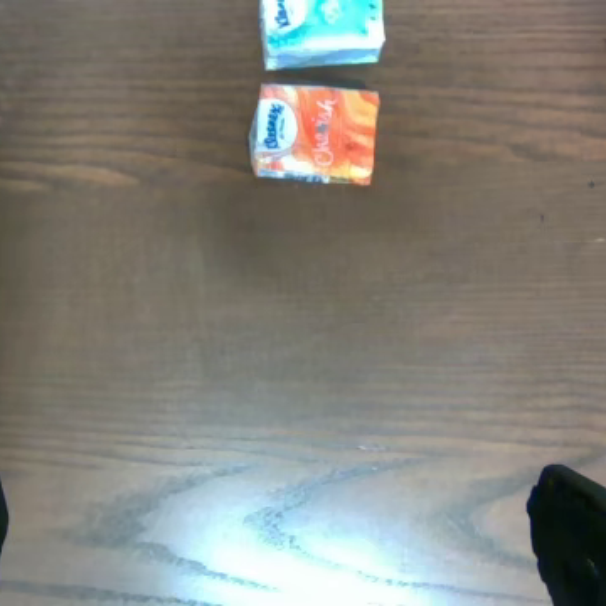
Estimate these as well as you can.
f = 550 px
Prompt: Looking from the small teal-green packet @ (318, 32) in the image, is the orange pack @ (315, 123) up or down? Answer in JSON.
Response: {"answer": "down"}

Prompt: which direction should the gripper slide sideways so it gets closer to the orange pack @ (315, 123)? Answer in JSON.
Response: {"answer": "right"}

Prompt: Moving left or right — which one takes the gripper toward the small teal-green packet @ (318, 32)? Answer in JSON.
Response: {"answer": "right"}

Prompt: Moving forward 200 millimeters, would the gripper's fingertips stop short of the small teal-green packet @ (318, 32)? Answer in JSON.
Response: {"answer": true}

